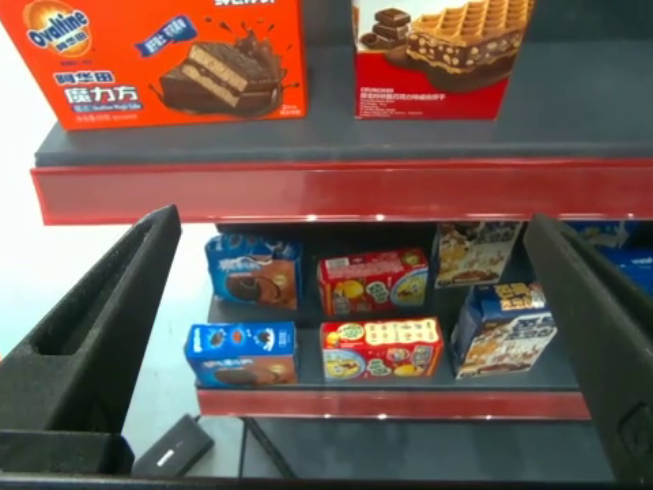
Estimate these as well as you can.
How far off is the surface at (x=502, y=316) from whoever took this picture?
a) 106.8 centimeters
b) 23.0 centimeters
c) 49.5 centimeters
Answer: c
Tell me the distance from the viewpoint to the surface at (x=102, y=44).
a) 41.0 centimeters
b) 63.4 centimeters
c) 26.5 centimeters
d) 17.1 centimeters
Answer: c
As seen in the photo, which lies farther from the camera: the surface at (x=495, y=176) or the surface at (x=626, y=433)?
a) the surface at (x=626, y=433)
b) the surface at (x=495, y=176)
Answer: b
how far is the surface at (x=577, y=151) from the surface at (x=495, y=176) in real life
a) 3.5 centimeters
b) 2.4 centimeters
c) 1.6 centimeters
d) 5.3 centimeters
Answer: d
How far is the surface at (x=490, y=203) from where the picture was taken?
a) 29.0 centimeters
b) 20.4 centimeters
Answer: a
